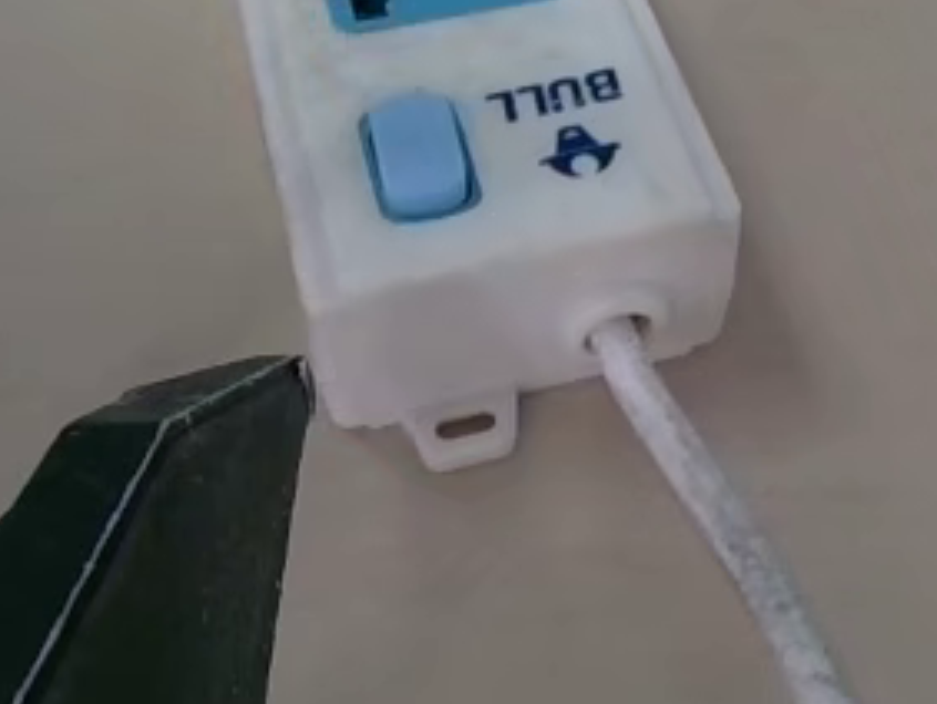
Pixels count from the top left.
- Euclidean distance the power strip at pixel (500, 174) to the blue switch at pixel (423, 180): 9 millimetres.
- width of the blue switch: 11 millimetres.
